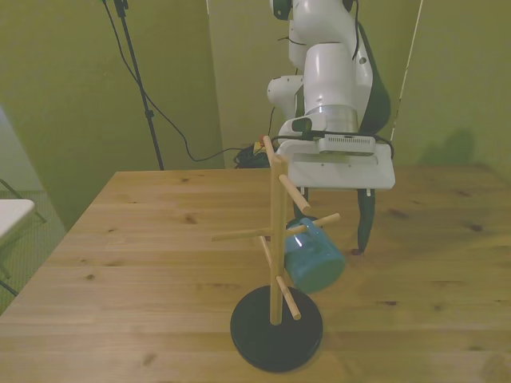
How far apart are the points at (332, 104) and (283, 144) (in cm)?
9.8
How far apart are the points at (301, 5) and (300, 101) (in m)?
0.242
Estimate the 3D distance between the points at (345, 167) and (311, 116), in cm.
9.6
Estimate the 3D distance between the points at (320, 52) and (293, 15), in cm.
23.2
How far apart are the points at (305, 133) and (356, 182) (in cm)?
11.1
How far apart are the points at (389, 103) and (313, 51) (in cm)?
17.5
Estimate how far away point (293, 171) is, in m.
0.485
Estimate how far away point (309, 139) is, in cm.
48.7
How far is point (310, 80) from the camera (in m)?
0.517
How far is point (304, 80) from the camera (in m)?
0.536
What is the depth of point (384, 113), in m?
0.576
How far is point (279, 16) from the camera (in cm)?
81.5
